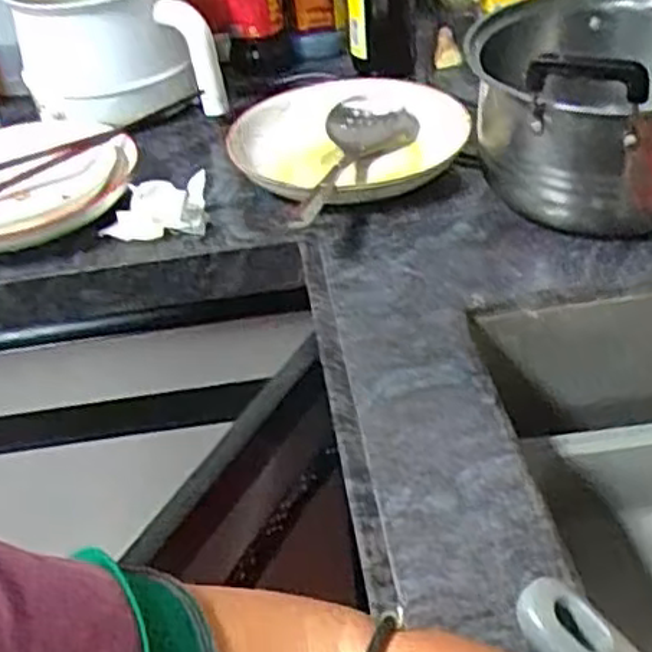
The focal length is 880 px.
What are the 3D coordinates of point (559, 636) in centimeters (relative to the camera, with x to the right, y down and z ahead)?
(9.3, 12.4, 35.4)

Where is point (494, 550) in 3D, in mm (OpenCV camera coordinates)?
(83, 111, 437)

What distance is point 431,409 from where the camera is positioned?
1.715 ft

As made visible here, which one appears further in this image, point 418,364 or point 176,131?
point 176,131

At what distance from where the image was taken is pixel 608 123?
572mm

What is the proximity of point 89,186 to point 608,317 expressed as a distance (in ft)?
1.450

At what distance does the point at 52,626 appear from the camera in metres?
0.256

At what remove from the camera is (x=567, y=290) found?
0.614m

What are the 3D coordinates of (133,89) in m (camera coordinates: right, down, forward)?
(-0.184, -0.225, 0.833)

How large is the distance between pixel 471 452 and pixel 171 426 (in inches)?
15.36

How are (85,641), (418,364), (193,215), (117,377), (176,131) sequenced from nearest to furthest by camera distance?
(85,641) < (418,364) < (193,215) < (117,377) < (176,131)

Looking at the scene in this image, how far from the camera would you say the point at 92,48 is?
2.743 feet

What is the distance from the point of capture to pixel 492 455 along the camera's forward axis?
48.3 cm

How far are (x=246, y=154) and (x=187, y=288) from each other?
0.191 meters

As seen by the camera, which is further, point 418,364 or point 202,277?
point 202,277

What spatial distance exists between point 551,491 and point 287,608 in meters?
0.305

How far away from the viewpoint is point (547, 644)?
0.355 metres

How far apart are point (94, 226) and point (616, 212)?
1.316 feet

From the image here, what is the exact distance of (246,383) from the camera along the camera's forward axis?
30.93 inches

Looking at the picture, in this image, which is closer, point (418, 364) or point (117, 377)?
point (418, 364)

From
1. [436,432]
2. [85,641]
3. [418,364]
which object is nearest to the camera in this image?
[85,641]

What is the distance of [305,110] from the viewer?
0.816 m

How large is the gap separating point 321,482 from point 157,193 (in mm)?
266
